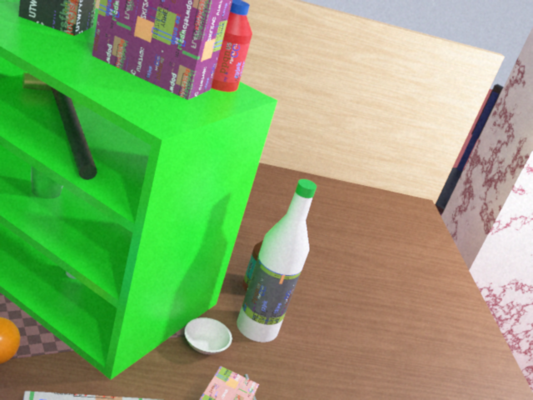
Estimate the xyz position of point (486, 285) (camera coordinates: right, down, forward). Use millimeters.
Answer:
(616, 239, 1853)

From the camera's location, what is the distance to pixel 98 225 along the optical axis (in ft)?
3.480

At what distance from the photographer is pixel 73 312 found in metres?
1.068

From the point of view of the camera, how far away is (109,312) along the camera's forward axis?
1.090 m

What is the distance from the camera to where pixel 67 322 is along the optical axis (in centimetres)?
104.5

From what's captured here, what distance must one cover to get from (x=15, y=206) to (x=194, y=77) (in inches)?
14.78

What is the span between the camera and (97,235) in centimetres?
103.7

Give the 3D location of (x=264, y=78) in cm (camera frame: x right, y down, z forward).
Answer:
(-0.5, -29.5, 161.2)

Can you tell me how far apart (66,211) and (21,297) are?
0.511ft

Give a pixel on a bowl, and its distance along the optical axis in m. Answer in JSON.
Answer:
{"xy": [207, 336], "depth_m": 1.119}

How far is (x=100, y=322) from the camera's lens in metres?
1.065

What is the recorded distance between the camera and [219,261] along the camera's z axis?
3.671ft

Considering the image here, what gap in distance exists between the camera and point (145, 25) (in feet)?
2.946

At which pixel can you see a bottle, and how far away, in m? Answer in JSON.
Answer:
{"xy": [233, 48], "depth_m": 0.942}

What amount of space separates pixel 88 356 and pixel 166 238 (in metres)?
0.238

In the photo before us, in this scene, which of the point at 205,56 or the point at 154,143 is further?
the point at 205,56

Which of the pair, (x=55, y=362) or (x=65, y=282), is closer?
(x=55, y=362)

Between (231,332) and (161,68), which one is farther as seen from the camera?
(231,332)

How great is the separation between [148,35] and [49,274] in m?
0.467
